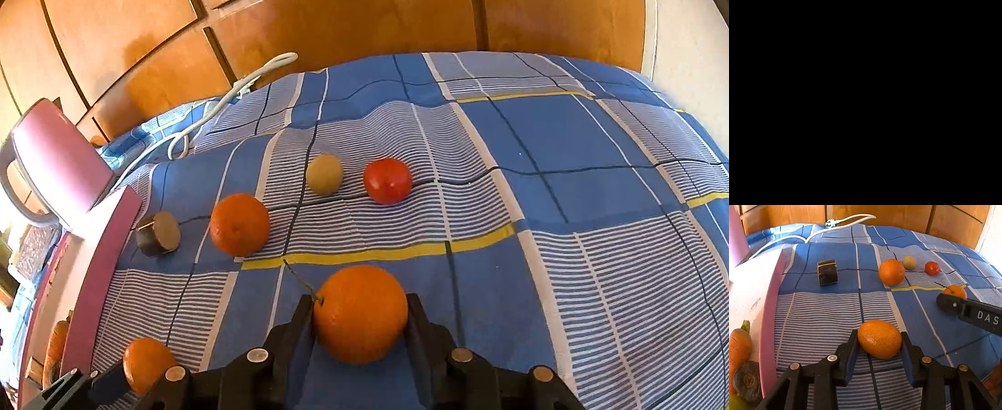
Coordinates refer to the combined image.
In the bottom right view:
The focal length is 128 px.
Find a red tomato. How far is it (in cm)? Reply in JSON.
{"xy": [932, 268], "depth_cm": 21.9}
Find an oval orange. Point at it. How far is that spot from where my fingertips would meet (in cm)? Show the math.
Where the fingertips would meet: pixel (878, 334), depth ≈ 13.1 cm
Oval orange: pixel (879, 338), depth ≈ 9.8 cm
Ahead = object depth − fingertip depth = 9.8 − 13.1 = -3.3 cm
Right of the fingertips ≈ 0.1 cm
Down from the fingertips ≈ -0.5 cm
Distance = √(ahead² + right² + down²) = √((-3.3)² + 0.1² + (-0.5)²) = 3.3 cm
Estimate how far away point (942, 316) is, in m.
0.16
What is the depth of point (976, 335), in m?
0.14
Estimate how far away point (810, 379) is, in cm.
6.2
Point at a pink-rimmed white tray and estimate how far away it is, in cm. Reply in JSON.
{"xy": [769, 306], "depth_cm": 10.2}
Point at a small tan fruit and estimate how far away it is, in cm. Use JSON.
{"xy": [909, 262], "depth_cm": 22.1}
